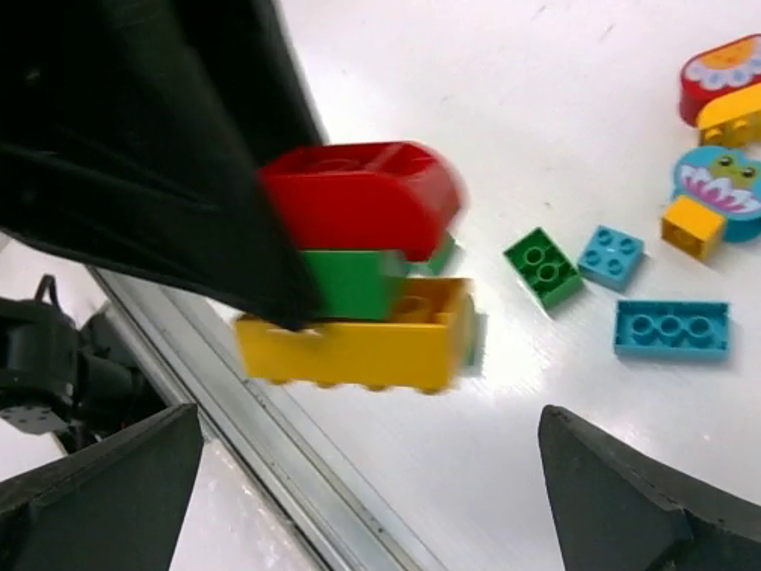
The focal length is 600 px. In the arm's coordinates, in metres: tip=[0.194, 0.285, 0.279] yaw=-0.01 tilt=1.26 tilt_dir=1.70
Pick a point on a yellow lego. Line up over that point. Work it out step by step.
Yellow lego: at (419, 348)
Spot straight below the gripper: (551, 509)
Offset right in the image ≈ 0.011 m (measured parallel to the ground, though from here the point appears left of the landing spot)
Offset up in the image ≈ 0.020 m
Image right, in the arm's axes = (cos(yaw), sin(yaw)) = (cos(-0.01), sin(-0.01)) = (1.000, -0.010)
Image up, in the arm's axes = (-sin(yaw), cos(yaw)) = (0.010, 1.000)
Move = offset right × image right + offset up × image up = 0.011 × (1.000, -0.010) + 0.020 × (0.010, 1.000) = (0.011, 0.020) m
Target = tip + move = (0.194, 0.285) + (0.011, 0.020) = (0.205, 0.305) m
Distance to move = √(0.011² + 0.020²) = 0.023 m
Lined up before moving (within 0.02 m)? 0.023 ≥ 0.02, so no
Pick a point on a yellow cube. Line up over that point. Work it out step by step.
Yellow cube: at (695, 227)
Spot straight below the gripper: (551, 509)
Offset right in the image ≈ 0.107 m
Offset up in the image ≈ 0.159 m
Image right, in the arm's axes = (cos(yaw), sin(yaw)) = (cos(-0.01), sin(-0.01)) = (1.000, -0.010)
Image up, in the arm's axes = (-sin(yaw), cos(yaw)) = (0.010, 1.000)
Move = offset right × image right + offset up × image up = 0.107 × (1.000, -0.010) + 0.159 × (0.010, 1.000) = (0.109, 0.158) m
Target = tip + move = (0.194, 0.285) + (0.109, 0.158) = (0.303, 0.443) m
Distance to move = √(0.109² + 0.158²) = 0.192 m
Lined up before moving (within 0.02 m)? 0.192 ≥ 0.02, so no
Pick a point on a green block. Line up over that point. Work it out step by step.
Green block: at (539, 263)
Spot straight below the gripper: (551, 509)
Offset right in the image ≈ 0.010 m (measured parallel to the ground, though from here the point appears left of the landing spot)
Offset up in the image ≈ 0.160 m
Image right, in the arm's axes = (cos(yaw), sin(yaw)) = (cos(-0.01), sin(-0.01)) = (1.000, -0.010)
Image up, in the arm's axes = (-sin(yaw), cos(yaw)) = (0.010, 1.000)
Move = offset right × image right + offset up × image up = 0.010 × (1.000, -0.010) + 0.160 × (0.010, 1.000) = (0.012, 0.160) m
Target = tip + move = (0.194, 0.285) + (0.012, 0.160) = (0.206, 0.445) m
Distance to move = √(0.012² + 0.160²) = 0.160 m
Lined up before moving (within 0.02 m)? 0.160 ≥ 0.02, so no
